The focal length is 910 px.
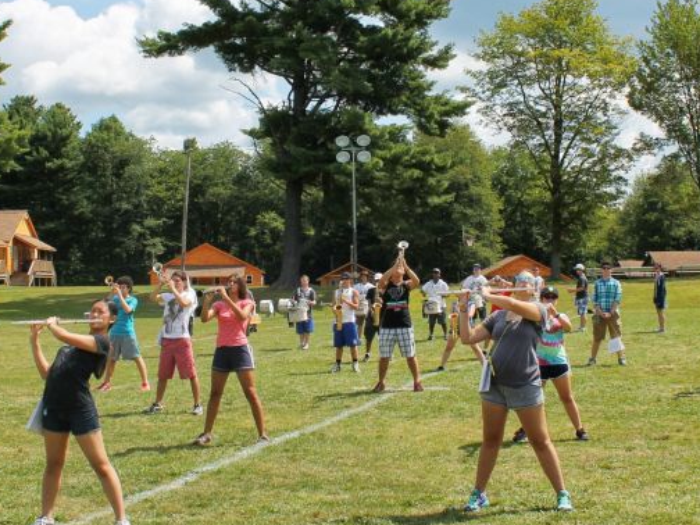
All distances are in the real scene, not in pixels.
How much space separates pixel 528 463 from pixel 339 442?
2124 mm

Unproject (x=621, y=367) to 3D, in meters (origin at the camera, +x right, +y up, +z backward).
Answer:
(4.83, -1.87, -16.60)

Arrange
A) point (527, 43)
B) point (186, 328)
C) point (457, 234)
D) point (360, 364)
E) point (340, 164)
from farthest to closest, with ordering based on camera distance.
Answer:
point (457, 234), point (527, 43), point (340, 164), point (360, 364), point (186, 328)

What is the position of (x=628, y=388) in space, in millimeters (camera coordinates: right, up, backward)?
(4145, -1877, -13884)

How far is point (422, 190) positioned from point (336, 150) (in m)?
4.51

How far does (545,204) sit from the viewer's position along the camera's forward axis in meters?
63.5

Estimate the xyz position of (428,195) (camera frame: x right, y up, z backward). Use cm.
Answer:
(363, 314, -4257)

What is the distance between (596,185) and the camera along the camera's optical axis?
200ft

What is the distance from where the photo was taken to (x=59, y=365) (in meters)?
6.61

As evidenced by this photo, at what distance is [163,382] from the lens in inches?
480

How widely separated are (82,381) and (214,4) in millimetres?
38236

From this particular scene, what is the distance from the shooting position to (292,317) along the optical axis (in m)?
24.5

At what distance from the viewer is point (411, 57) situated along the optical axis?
41.6 m

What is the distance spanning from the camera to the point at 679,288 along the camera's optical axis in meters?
45.7

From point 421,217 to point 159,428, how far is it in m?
62.2

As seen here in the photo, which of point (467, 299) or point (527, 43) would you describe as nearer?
point (467, 299)

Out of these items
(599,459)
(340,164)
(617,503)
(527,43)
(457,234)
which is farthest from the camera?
(457,234)

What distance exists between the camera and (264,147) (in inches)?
2490

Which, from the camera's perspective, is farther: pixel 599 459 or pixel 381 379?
pixel 381 379

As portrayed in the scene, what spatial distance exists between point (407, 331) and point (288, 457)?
15.5 feet

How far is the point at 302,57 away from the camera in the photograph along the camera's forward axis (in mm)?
39840

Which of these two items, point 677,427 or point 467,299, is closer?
point 467,299

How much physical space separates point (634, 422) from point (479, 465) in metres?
4.31
